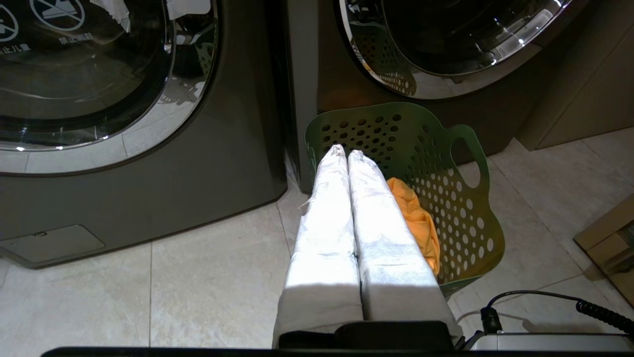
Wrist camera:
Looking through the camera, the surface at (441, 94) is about 26.8 in away.
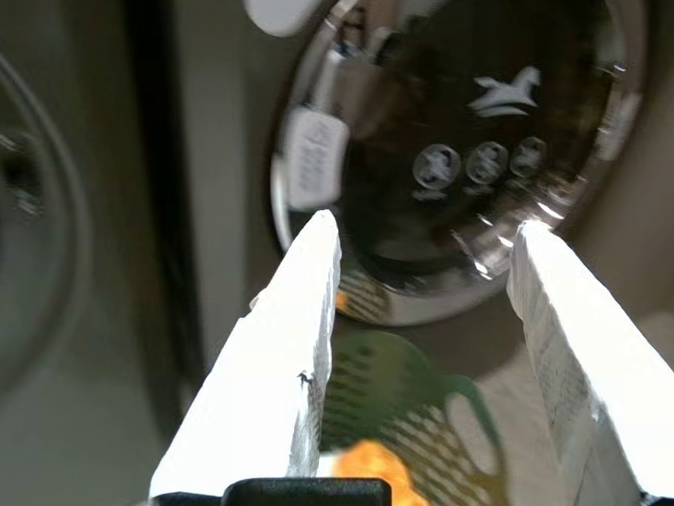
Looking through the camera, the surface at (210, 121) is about 16.6 in away.
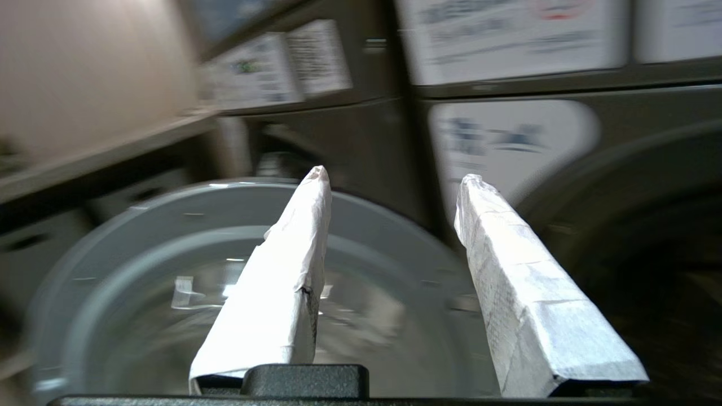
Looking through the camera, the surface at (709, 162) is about 9.3 in away.
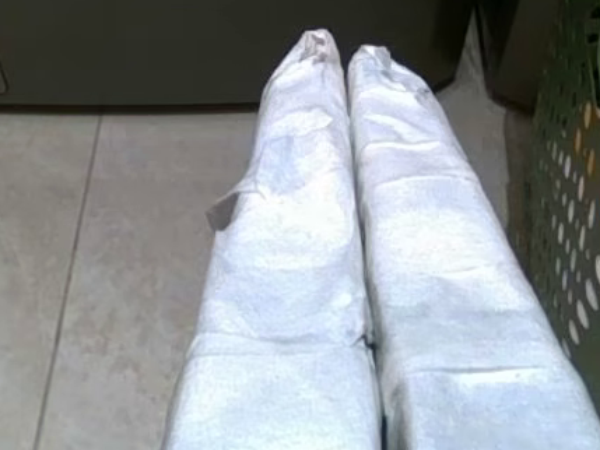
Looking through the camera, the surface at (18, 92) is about 34.8 in away.
